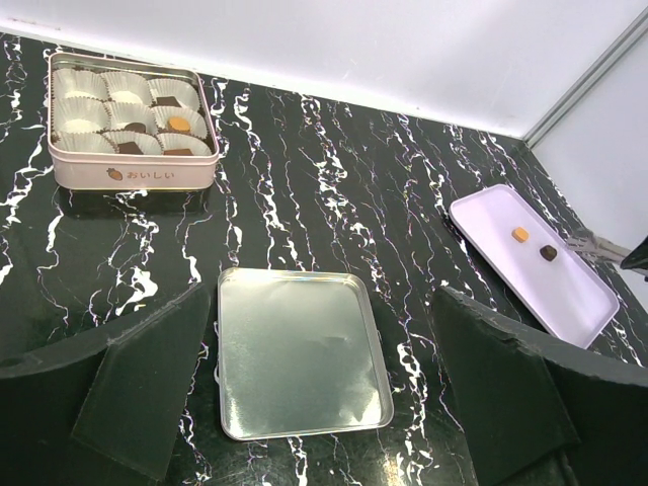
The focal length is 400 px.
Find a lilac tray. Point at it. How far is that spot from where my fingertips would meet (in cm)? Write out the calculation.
Where the fingertips would meet: pixel (320, 298), depth: about 14.9 cm
Lilac tray: pixel (563, 293), depth: about 67.1 cm
Ahead = object depth - fingertip depth = 67.1 - 14.9 = 52.2 cm
Right of the fingertips: about 41.0 cm
Down from the fingertips: about 6.0 cm
Total distance = sqrt(ahead^2 + right^2 + down^2) = sqrt(52.2^2 + 41.0^2 + 6.0^2) = 66.6 cm
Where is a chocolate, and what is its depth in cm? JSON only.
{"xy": [129, 147], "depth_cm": 48.5}
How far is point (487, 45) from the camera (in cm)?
77.6
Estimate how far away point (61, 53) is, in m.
0.497
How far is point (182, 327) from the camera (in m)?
0.123
